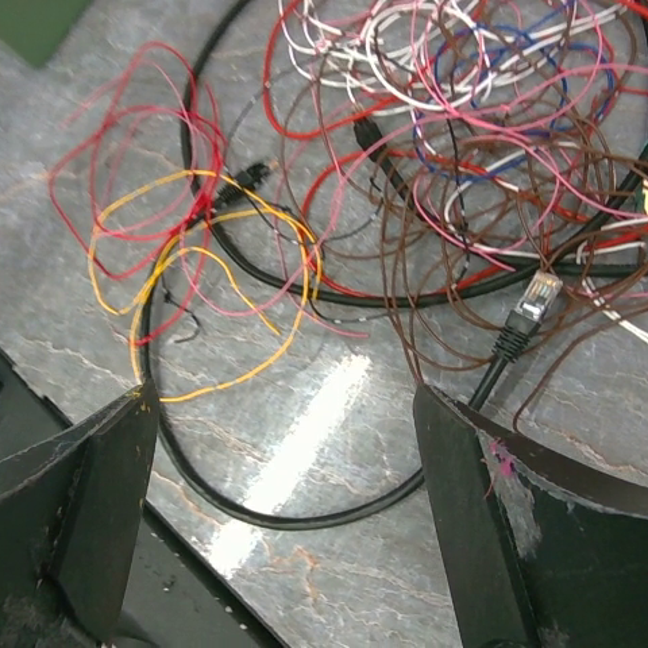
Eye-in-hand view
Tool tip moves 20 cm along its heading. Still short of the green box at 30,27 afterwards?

yes

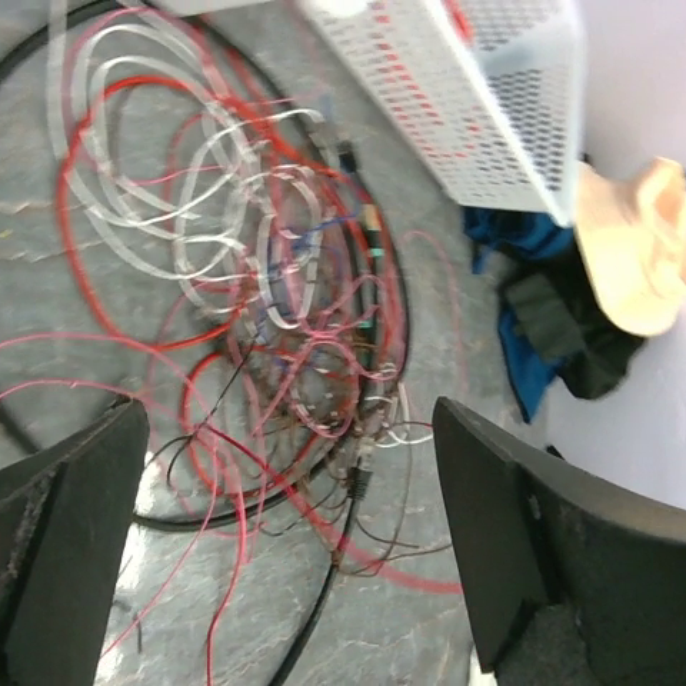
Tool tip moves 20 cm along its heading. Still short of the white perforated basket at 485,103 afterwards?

yes

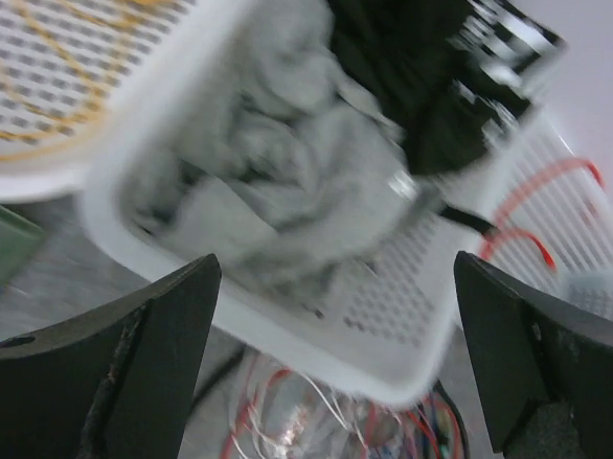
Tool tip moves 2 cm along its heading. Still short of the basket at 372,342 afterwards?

yes

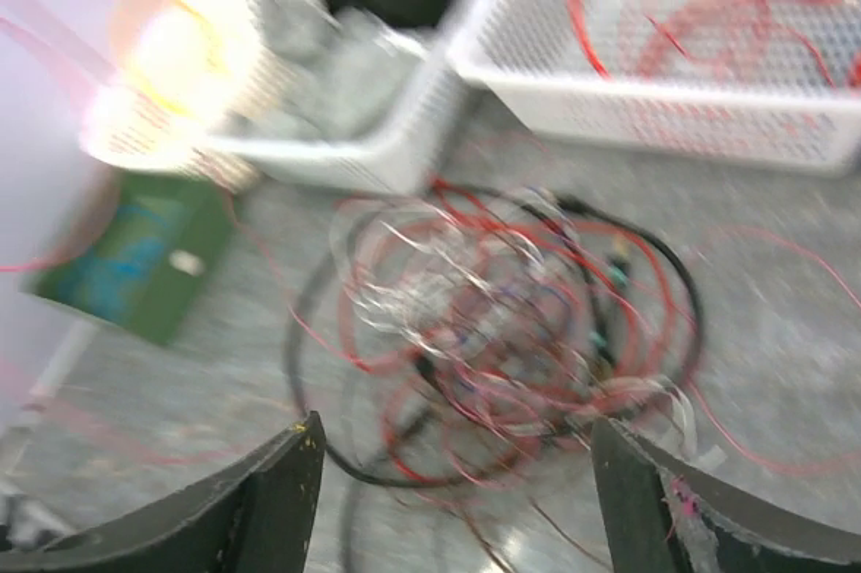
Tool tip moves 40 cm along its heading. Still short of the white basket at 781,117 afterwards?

no

